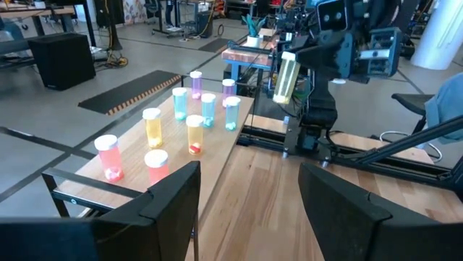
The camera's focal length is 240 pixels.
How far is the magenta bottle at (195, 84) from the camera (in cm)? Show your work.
Real size ≈ 6.7 cm
Opposite edges: (195, 70), (195, 98)
Size in the image = 98 − 70 = 28 px
Distance from the camera = focal length × real size / size in the image = 240 × 6.7 / 28 = 57.4 cm
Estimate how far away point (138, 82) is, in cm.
331.6
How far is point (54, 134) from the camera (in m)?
2.111
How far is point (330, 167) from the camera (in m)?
0.618
